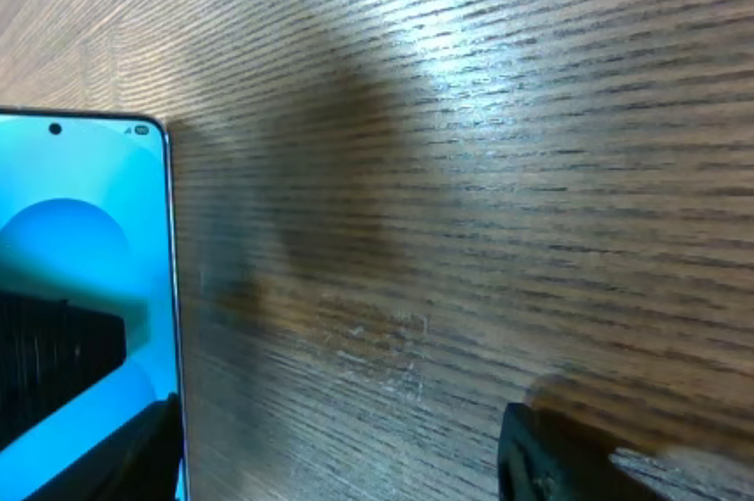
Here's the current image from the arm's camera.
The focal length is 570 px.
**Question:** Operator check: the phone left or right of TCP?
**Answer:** left

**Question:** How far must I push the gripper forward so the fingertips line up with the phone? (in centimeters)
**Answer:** 7.6

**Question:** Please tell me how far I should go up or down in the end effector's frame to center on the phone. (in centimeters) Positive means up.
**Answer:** 1.5

